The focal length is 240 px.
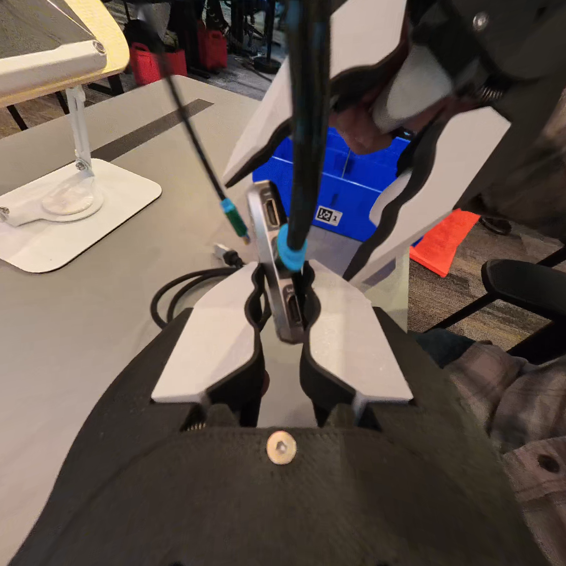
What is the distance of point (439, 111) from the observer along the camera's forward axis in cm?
13.1

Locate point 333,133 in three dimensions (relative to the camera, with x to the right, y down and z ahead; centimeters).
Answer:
(10.2, -30.0, 47.6)

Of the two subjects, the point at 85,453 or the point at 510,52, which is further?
the point at 510,52

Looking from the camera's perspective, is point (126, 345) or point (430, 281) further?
point (430, 281)

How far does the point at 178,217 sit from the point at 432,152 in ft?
1.214

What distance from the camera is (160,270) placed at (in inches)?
12.72

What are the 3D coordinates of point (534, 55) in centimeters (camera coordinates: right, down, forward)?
(9.9, -9.0, 9.4)

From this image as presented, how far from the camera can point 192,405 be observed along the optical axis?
0.061 m

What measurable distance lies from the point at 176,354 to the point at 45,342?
28.3cm

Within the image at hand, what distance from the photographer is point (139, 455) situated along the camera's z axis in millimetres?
51

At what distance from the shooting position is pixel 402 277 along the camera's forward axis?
38.7 centimetres

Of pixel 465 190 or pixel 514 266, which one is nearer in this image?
pixel 465 190

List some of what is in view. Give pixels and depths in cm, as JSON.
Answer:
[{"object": "bench", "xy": [76, 321], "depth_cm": 26.7}, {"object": "switch", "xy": [277, 284], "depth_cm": 11.3}]

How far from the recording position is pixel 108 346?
10.14 inches

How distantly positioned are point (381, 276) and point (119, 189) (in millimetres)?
454

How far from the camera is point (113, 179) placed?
16.00 inches

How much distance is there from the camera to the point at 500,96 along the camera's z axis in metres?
0.103

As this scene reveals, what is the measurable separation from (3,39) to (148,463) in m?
0.392
